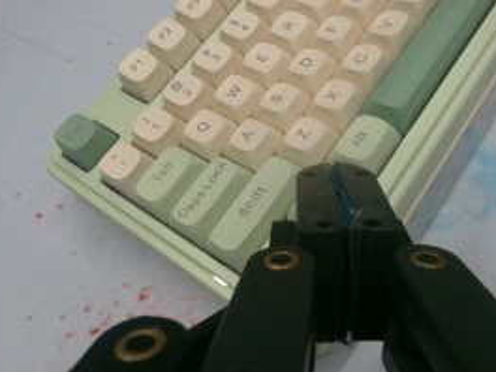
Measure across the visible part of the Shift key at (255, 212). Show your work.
Actual size ≈ 3.9 cm
Opposite edges: (220, 257), (294, 165)
Size in the image = √((294 − 220)² + (257 − 165)²) = 118 px
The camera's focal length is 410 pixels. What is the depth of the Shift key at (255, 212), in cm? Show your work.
Depth = focal length × actual size ÷ size in the image = 410 × 3.9 ÷ 118 = 13.6 cm
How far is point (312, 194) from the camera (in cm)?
10.0
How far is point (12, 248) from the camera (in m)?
0.20
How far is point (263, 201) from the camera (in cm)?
13.5
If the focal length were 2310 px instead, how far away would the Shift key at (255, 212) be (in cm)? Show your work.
Depth = focal length × actual size ÷ size in the image = 2310 × 3.9 ÷ 118 = 76.3 cm
